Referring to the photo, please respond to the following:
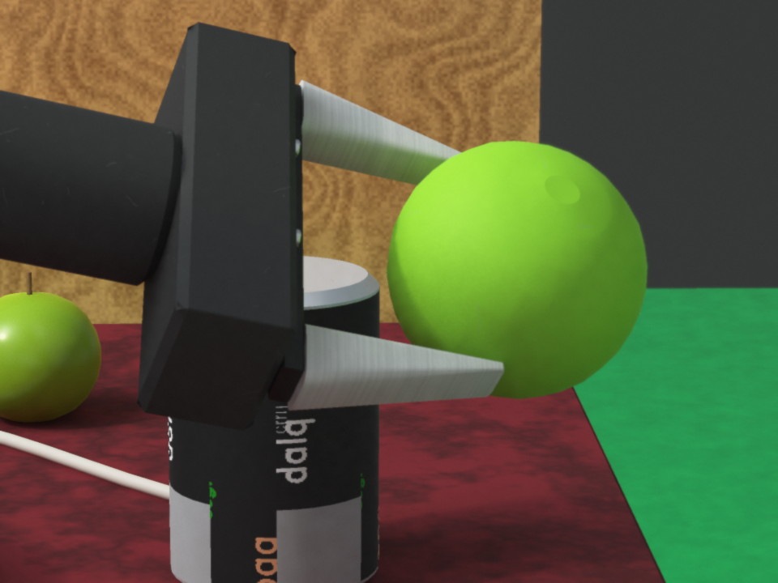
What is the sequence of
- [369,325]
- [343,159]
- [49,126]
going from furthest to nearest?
1. [369,325]
2. [343,159]
3. [49,126]

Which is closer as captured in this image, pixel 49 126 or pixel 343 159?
pixel 49 126

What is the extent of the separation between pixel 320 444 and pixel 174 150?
18.4 centimetres

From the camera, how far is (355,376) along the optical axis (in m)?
0.57

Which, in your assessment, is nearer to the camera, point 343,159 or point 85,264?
point 85,264

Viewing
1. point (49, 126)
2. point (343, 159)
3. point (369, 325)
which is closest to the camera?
point (49, 126)

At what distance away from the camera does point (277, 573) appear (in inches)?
29.16

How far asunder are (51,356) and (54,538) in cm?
14.6

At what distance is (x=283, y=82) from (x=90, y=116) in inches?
2.37

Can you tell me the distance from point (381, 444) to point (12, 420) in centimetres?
16.7

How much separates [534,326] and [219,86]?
0.358ft

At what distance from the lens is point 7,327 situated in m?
0.95

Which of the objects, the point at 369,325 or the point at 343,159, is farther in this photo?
the point at 369,325

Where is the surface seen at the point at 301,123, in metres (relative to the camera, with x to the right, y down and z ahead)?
(-0.025, -0.048, 0.623)

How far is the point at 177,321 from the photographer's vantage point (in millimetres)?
548

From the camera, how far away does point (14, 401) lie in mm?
951

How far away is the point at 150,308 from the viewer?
1.908 ft

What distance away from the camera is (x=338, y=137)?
62.7 cm

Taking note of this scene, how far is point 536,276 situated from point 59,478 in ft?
1.20

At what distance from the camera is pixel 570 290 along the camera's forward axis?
0.58 metres

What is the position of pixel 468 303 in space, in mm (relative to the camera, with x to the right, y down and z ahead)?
(21, 3, 584)

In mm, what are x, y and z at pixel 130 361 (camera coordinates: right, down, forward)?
(-128, 35, 1086)

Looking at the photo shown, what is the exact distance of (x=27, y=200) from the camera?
562mm
